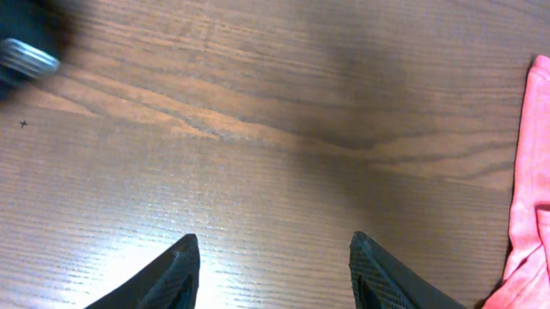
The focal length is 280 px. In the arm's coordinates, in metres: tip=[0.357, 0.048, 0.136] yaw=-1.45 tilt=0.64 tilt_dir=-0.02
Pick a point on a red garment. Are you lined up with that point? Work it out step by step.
Red garment: pixel (524, 292)
Going straight down, the gripper lands at: (254, 229)
Gap right in the picture ≈ 0.240 m
Gap up in the picture ≈ -0.054 m
Picture right, in the arm's axes = (cos(yaw), sin(yaw)) = (cos(-1.45), sin(-1.45)) = (0.121, -0.993)
Picture up, in the arm's axes = (-sin(yaw), cos(yaw)) = (0.993, 0.121)
Move = gap right · picture right + gap up · picture up = 0.240 · (0.121, -0.993) + (-0.054) · (0.993, 0.121) = (-0.025, -0.245) m
New position = tip + move = (0.357, 0.048) + (-0.025, -0.245) = (0.332, -0.197) m
Distance to move = √((-0.025)² + (-0.245)²) = 0.246 m
Lined up (within 0.02 m)? 0.246 ≥ 0.02, so no
